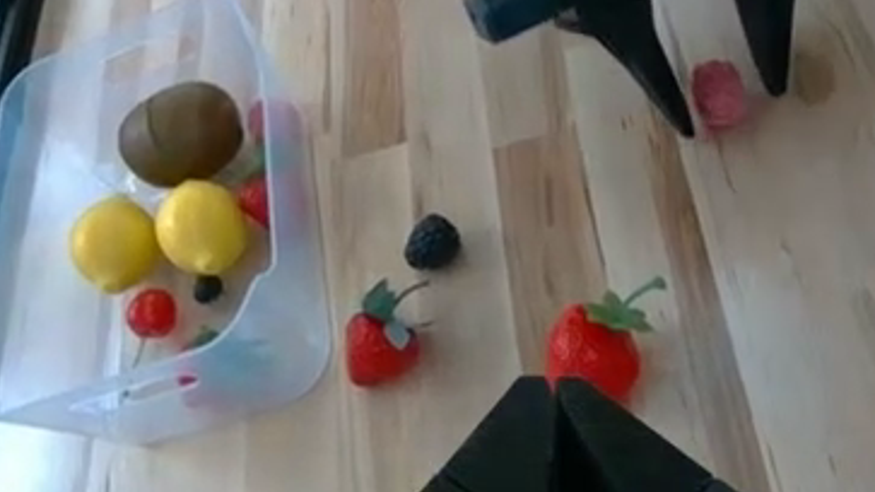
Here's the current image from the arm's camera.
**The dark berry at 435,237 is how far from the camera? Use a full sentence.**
The range from the camera to the dark berry at 435,237 is 35.2 cm.

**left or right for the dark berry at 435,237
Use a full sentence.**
The dark berry at 435,237 lies to the gripper's left.

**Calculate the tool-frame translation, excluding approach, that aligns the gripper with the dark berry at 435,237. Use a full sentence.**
To center the dark berry at 435,237 on the tool axis, the gripper moves 3.7 cm left and 4.5 cm down.

